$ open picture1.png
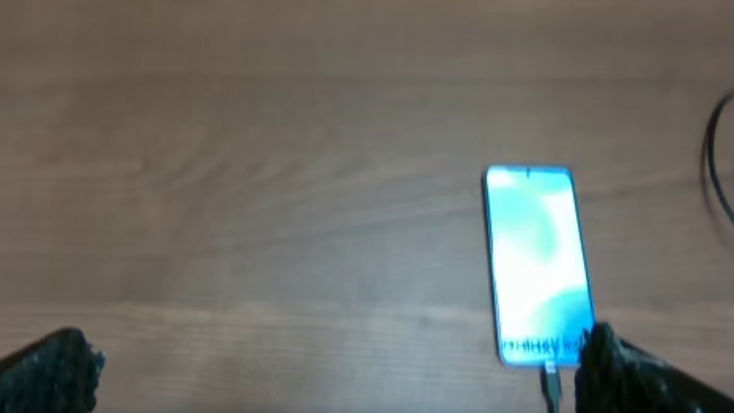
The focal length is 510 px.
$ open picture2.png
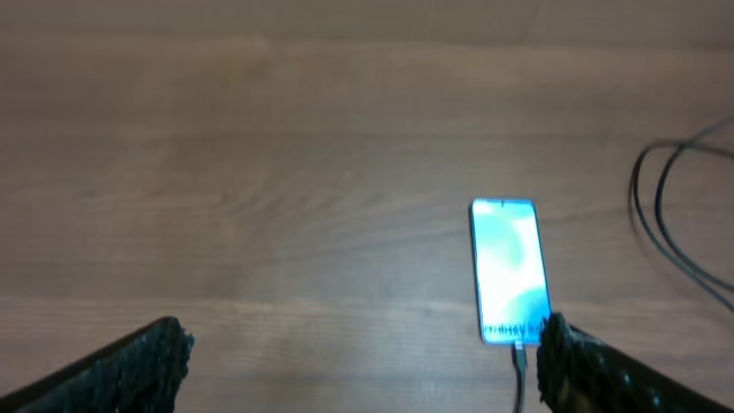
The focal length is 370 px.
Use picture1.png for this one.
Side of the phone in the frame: right.
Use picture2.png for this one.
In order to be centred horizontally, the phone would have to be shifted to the left.
